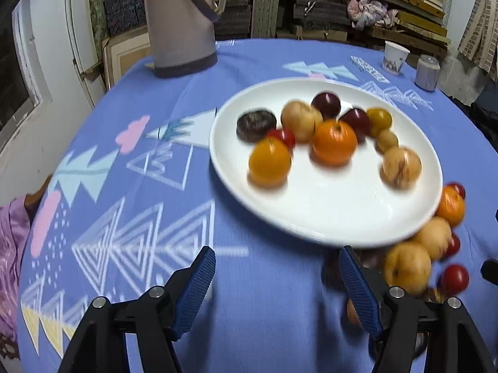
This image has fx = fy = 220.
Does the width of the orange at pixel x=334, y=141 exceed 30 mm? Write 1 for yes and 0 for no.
1

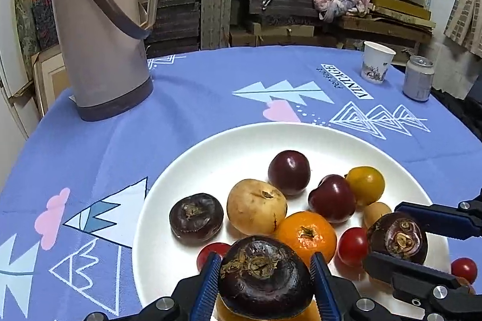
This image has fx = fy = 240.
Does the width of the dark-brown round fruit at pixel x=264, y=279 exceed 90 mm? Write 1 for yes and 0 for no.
0

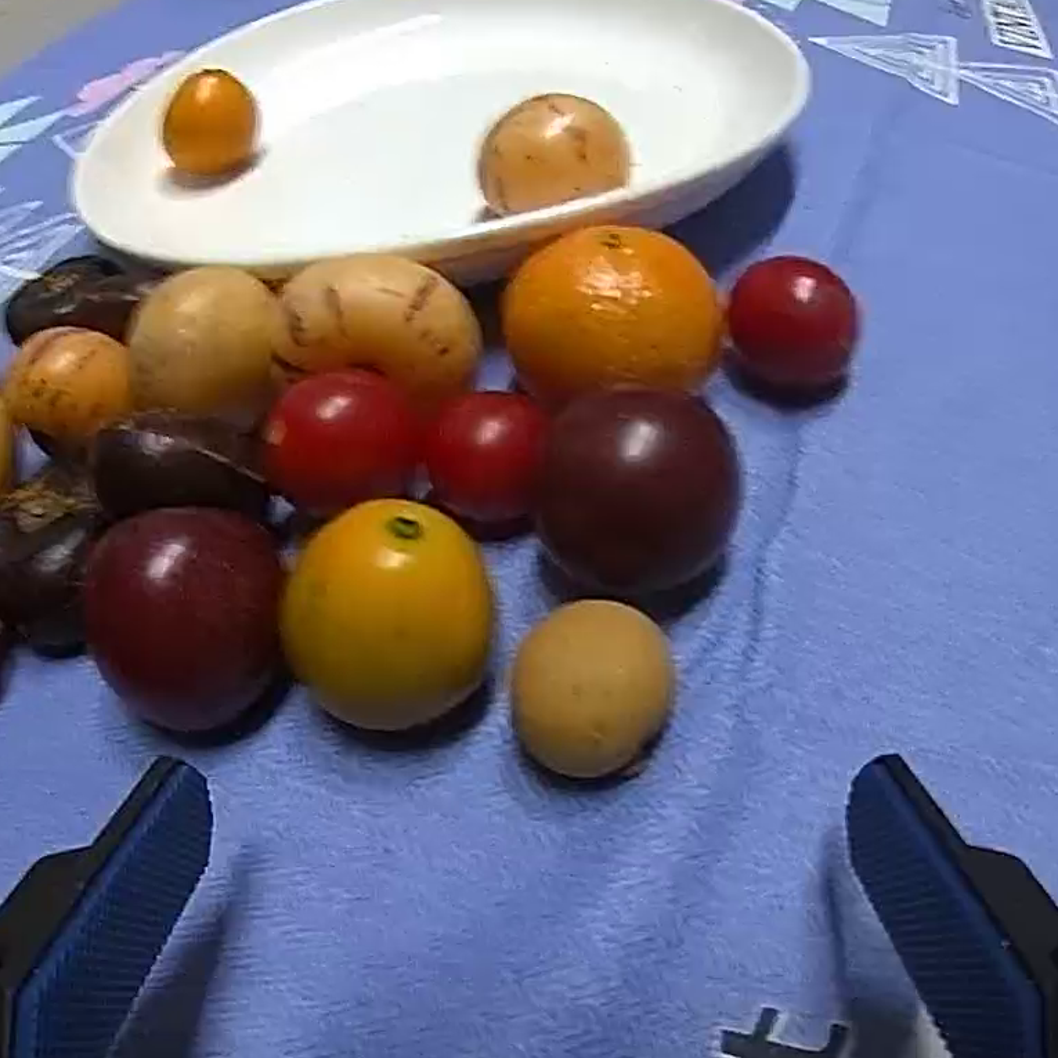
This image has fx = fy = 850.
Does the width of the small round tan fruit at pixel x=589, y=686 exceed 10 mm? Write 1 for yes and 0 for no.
1

